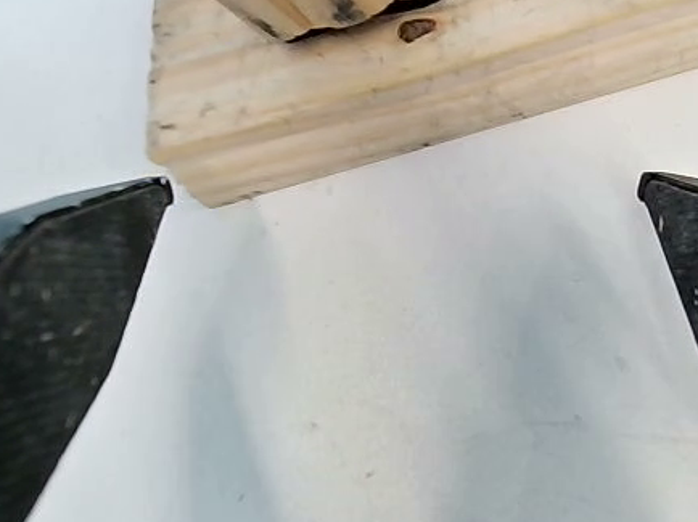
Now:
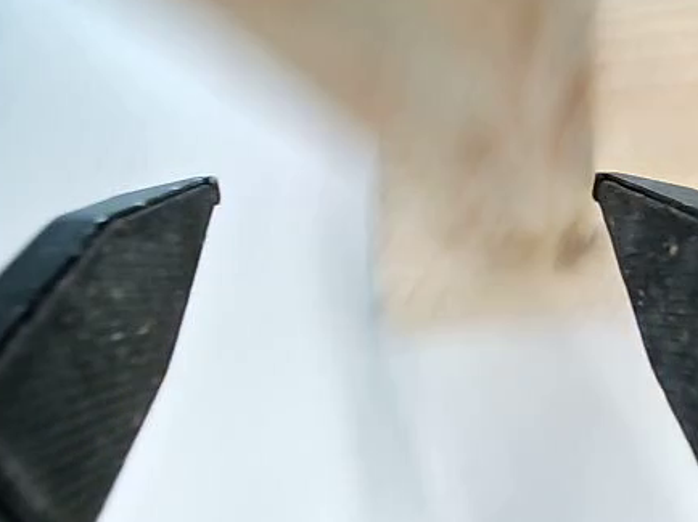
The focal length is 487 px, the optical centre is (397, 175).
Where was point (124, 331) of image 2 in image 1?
on the gripper
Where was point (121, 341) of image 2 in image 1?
on the gripper
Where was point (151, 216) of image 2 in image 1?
on the gripper
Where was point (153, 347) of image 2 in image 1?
on the gripper
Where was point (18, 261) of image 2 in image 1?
on the gripper
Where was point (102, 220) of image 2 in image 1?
on the gripper
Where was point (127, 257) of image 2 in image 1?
on the gripper
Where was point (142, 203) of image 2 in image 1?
on the gripper
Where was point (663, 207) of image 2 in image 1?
on the gripper
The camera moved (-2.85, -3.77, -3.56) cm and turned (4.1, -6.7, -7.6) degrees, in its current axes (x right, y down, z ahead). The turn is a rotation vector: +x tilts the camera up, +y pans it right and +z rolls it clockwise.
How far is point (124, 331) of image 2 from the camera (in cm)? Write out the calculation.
Same point in image 1: it moves with the camera, so can't triangulate
Depth ≈ 6.9 cm
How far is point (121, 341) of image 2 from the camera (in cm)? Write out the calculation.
Same point in image 1: it moves with the camera, so can't triangulate
Depth ≈ 6.8 cm
